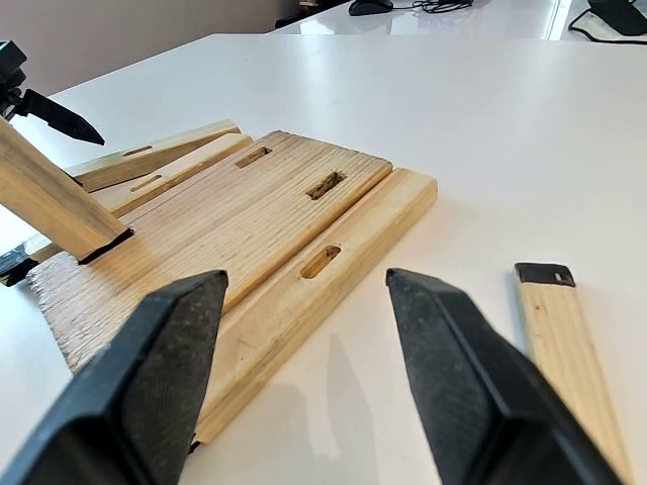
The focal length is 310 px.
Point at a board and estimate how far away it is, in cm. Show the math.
Location: (250, 211)
Edge pixels: (53, 332), (368, 155)
Apparent size = sqrt((368 - 53)^2 + (332 - 155)^2) = 361 px
Real size ≈ 21.6 cm
Depth = focal length * real size / apparent size = 310 * 21.6 / 361 = 18.5 cm
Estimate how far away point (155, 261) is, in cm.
18.1
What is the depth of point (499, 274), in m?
0.17
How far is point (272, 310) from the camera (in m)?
0.15
